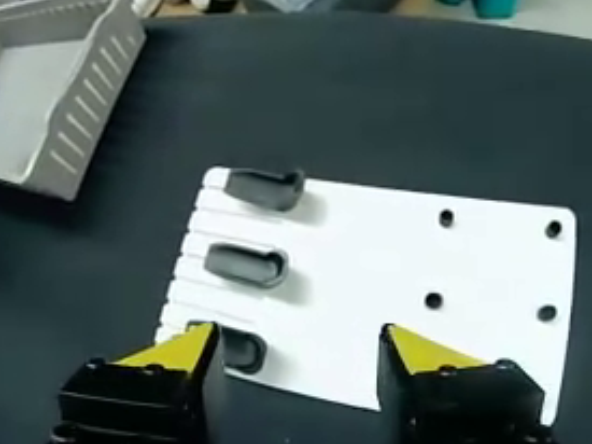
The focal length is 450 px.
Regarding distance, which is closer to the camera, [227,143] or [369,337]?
[369,337]

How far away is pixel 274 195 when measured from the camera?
1.075 feet

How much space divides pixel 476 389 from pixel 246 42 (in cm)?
42.5

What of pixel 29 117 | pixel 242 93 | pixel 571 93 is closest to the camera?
pixel 571 93

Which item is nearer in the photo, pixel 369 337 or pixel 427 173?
pixel 369 337

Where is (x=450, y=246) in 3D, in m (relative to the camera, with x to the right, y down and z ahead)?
(0.109, 0.019, 0.309)

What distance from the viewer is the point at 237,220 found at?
0.360 m

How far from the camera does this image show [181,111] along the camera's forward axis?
0.426 metres

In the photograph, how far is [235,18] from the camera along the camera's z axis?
45.6 cm

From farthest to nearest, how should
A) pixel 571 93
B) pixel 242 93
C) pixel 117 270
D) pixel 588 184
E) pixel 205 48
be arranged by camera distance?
pixel 205 48, pixel 242 93, pixel 117 270, pixel 571 93, pixel 588 184

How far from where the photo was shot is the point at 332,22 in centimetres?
41.7

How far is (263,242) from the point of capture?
34.8 cm

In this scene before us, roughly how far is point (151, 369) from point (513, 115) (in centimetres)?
34.1

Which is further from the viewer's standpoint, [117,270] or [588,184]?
[117,270]

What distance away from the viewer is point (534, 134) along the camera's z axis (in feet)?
1.068

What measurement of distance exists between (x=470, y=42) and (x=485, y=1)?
3.441 ft

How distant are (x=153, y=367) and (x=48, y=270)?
0.377 m

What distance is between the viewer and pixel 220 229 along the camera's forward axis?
361 millimetres

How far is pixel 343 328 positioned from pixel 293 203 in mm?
96

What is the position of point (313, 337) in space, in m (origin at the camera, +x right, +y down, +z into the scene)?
(0.012, 0.082, 0.314)

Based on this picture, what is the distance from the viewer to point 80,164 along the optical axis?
1.394 feet

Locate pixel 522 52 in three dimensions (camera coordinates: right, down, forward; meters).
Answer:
(0.205, -0.147, 0.352)

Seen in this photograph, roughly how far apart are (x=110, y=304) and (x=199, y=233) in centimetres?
10.6
